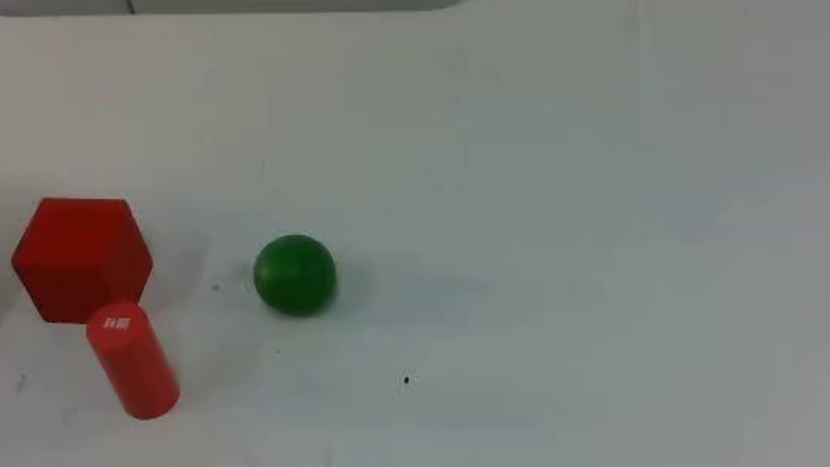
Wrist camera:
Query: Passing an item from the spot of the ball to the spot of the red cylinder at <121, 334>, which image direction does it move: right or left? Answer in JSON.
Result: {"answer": "left"}
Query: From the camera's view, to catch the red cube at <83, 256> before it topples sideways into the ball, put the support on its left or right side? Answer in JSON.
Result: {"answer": "right"}
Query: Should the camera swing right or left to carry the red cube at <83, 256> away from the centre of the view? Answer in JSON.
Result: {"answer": "right"}
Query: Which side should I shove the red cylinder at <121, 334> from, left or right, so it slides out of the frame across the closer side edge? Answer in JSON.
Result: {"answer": "right"}
